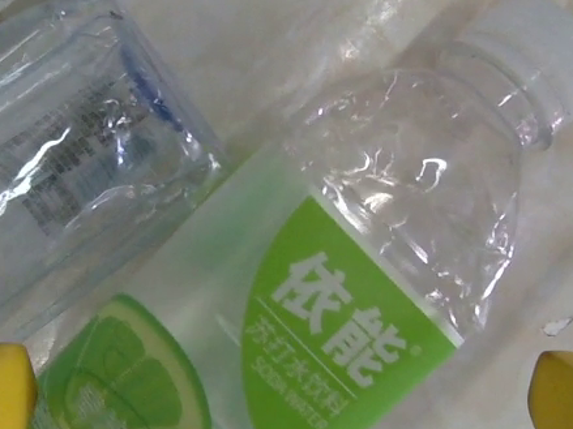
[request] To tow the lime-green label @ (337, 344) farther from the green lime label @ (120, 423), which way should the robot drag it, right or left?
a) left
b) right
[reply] b)
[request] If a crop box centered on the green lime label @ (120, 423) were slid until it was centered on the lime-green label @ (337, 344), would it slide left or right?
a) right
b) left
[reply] a)
